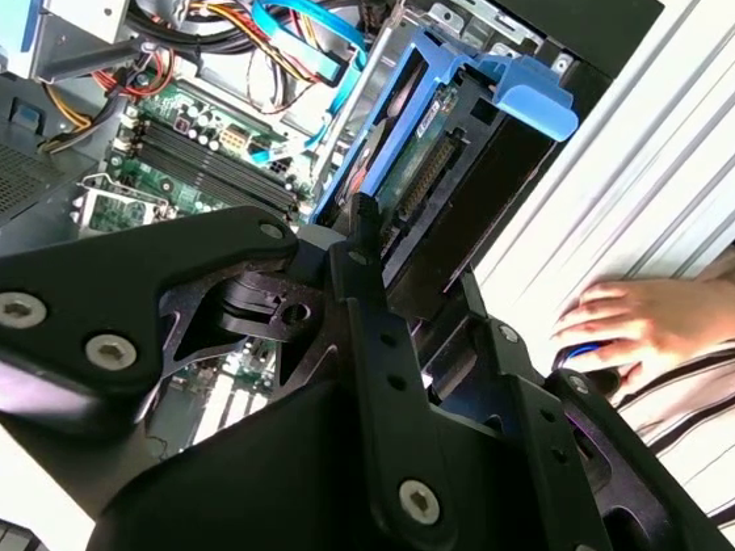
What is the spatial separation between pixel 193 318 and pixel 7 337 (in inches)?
1.72

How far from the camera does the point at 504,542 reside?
73mm

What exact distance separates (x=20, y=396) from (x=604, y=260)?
0.499 m

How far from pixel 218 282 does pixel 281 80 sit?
319mm

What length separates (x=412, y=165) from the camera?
14.4cm

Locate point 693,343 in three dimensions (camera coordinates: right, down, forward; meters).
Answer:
(0.293, 0.061, 0.461)

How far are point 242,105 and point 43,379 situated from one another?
382 millimetres

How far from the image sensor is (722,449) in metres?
0.582

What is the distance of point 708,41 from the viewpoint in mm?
395

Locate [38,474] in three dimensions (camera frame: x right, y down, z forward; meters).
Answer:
(-0.039, 0.024, 0.061)

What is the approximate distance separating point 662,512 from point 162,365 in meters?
0.088

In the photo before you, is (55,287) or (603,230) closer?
(55,287)

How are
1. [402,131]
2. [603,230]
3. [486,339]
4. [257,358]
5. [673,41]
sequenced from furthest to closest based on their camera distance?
1. [257,358]
2. [603,230]
3. [673,41]
4. [402,131]
5. [486,339]

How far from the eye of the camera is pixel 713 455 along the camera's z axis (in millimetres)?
590

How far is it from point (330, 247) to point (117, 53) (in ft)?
0.984

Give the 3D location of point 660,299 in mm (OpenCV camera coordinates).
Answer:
(269, 22, 472)

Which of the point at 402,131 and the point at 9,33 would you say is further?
the point at 9,33

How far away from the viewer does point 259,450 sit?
0.069 m

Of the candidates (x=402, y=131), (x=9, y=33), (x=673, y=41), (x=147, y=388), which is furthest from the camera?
(x=673, y=41)

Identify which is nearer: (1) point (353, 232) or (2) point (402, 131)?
(1) point (353, 232)

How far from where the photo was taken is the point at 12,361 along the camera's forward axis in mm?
60

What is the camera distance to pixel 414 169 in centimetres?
14.2

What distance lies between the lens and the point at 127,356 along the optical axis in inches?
2.66
